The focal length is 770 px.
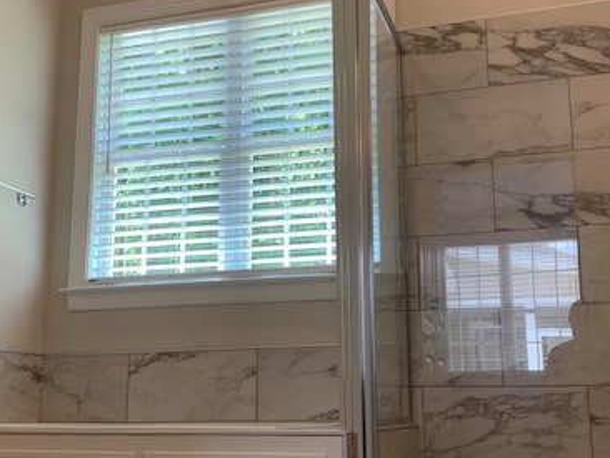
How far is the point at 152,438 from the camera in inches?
82.5

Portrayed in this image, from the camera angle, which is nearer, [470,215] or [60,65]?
[470,215]

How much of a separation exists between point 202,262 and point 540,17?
1.68 m

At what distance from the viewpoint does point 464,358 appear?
287 centimetres

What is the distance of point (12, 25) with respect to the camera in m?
3.39

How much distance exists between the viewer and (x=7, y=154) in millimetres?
3280

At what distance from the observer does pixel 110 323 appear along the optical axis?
3323 millimetres

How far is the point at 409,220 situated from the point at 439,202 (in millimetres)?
182

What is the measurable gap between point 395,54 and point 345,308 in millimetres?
1209

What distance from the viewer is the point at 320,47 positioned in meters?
3.35

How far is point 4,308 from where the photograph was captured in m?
3.18

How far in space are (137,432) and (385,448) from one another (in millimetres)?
726

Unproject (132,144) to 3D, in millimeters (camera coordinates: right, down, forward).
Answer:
(-792, -388, 3535)

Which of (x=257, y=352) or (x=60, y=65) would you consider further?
(x=60, y=65)

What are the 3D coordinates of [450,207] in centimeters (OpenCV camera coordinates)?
(56, -8, 299)

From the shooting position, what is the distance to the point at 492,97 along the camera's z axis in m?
3.04

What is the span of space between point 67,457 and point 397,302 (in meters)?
1.18

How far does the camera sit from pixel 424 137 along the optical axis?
3033 mm

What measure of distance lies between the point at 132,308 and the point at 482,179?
1.56 meters

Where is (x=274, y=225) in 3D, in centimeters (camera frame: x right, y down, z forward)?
(-13, -1, 324)
